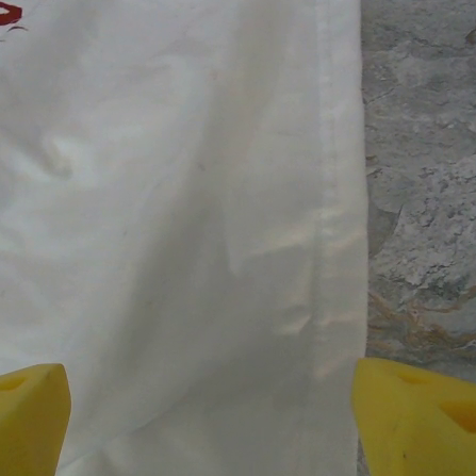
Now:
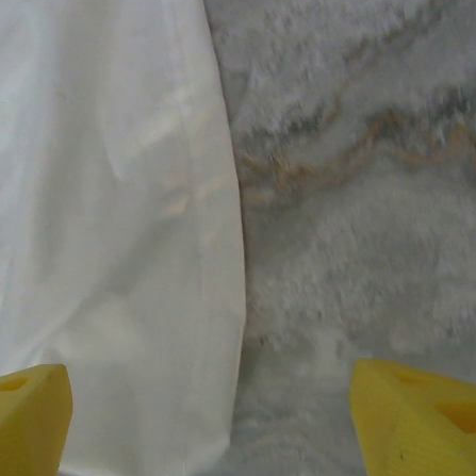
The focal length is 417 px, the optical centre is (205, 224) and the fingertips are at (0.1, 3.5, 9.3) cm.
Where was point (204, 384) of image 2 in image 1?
out of view
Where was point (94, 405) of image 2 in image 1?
out of view
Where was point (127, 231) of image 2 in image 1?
[229, 334]
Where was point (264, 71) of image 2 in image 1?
[413, 222]
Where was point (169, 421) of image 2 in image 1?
out of view
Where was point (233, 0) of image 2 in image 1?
[393, 144]
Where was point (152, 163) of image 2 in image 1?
[276, 270]
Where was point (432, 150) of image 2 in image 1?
out of view
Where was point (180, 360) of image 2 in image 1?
out of view
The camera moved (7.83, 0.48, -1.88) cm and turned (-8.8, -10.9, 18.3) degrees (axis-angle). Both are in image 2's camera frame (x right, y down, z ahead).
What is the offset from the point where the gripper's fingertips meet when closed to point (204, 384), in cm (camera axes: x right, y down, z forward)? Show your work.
Match in image 1: out of view, so can't triangulate
Depth ≈ 15.4 cm
Right of the camera = (x − centre x) × depth ÷ focal length = (204 − 205) × 15.4 ÷ 417 = 0.0 cm
Down from the camera = (y − centre y) × depth ÷ focal length = (384 − 224) × 15.4 ÷ 417 = 5.9 cm
Offset = (right, down, depth) − fingertips = (0.0, 5.9, 15.4) − (0.1, 3.5, 9.3) = (-0.1, 2.4, 6.1) cm
Would the fingertips close on that exact spot? no
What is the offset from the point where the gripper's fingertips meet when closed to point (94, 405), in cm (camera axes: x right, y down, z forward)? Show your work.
Match in image 1: out of view, so can't triangulate
Depth ≈ 17.2 cm
Right of the camera = (x − centre x) × depth ÷ focal length = (94 − 205) × 17.2 ÷ 417 = -4.6 cm
Down from the camera = (y − centre y) × depth ÷ focal length = (405 − 224) × 17.2 ÷ 417 = 7.5 cm
Offset = (right, down, depth) − fingertips = (-4.6, 7.5, 17.2) − (0.1, 3.5, 9.3) = (-4.7, 4.0, 7.9) cm
Would the fingertips close on that exact spot? no
